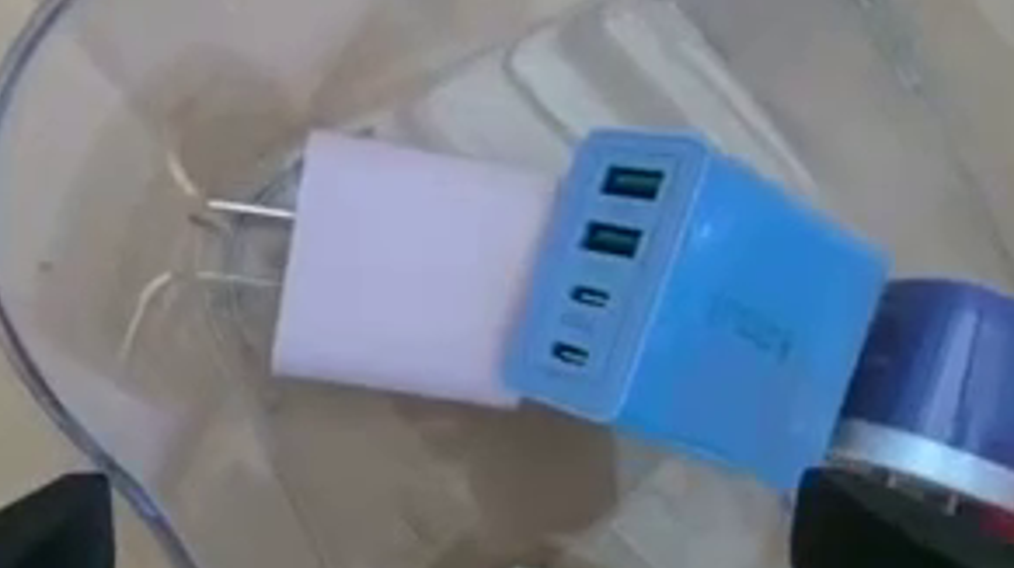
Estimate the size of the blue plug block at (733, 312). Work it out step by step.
True span ≈ 5.7 cm
Endpoints: (544, 244), (856, 356)
Apparent span = √((856 - 544)² + (356 - 244)²) = 331 px
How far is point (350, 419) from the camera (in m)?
0.22
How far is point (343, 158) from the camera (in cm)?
18.9
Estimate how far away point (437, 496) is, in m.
0.22
